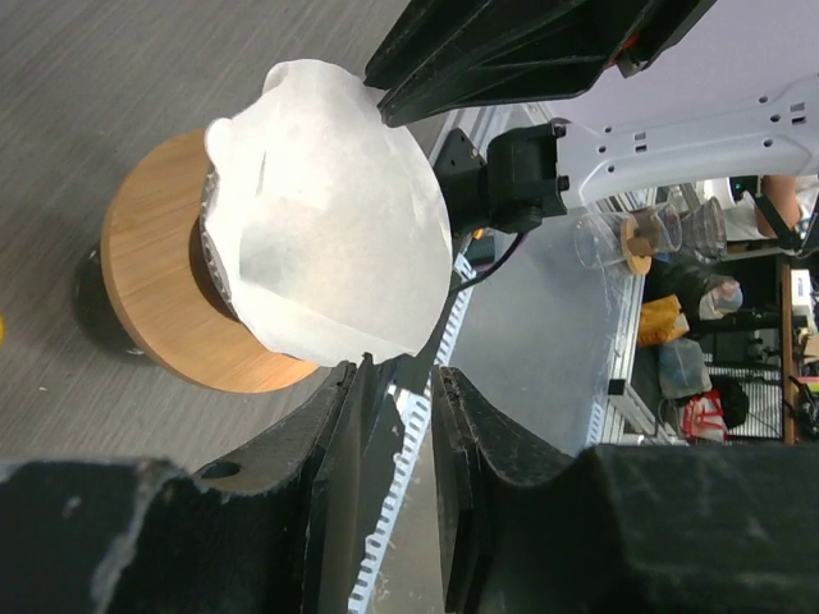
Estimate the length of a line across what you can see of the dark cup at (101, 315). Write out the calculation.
Actual size ≈ 6.0 cm
Edge pixels: (79, 263), (119, 356)
Size in pixels = √((119 - 79)² + (356 - 263)²) = 101 px
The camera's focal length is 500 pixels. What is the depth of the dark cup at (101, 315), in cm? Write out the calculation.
Depth = focal length × actual size / size in pixels = 500 × 6.0 / 101 = 29.7 cm
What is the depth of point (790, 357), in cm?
238.0
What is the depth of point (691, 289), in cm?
306.5
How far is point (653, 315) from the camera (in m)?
3.005
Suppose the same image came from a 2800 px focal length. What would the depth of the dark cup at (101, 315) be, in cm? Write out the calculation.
Depth = focal length × actual size / size in pixels = 2800 × 6.0 / 101 = 166.3 cm
